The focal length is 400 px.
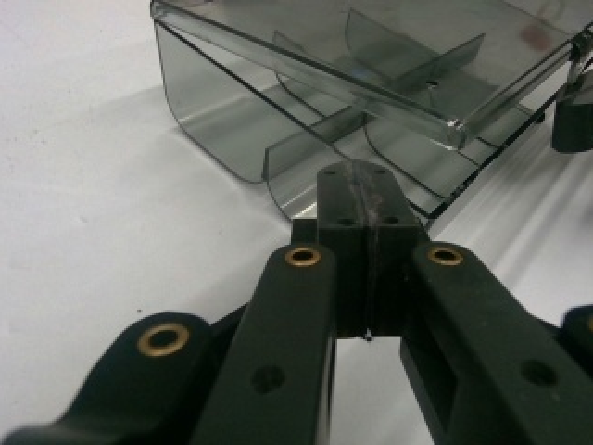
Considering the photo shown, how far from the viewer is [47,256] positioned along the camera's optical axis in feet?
0.429

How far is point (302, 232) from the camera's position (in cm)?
9.5

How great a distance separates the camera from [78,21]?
219mm

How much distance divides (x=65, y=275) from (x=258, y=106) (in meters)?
0.079

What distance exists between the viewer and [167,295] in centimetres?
12.8

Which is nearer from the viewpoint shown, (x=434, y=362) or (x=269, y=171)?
(x=434, y=362)

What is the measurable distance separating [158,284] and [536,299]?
5.40 inches

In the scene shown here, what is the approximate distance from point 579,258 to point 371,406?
0.119 m

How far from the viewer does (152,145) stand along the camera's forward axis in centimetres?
16.8

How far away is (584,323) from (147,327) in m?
0.068

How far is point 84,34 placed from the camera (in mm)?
211

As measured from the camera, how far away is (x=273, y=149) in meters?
0.137

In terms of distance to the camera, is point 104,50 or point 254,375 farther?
point 104,50

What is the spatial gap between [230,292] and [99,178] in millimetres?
68

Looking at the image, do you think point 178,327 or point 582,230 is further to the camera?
point 582,230

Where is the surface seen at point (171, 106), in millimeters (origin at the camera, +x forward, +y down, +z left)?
(171, -48, 52)

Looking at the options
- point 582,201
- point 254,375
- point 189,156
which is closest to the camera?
point 254,375

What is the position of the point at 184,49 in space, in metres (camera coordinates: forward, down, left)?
(0.141, -0.060, 0.038)

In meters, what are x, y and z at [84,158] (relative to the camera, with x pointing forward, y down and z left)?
(0.159, -0.024, 0.080)

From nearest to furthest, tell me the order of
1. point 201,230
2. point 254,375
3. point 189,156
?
point 254,375, point 201,230, point 189,156

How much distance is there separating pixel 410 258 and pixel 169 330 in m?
0.045

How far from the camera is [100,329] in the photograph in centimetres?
11.9

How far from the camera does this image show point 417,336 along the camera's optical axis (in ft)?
0.257
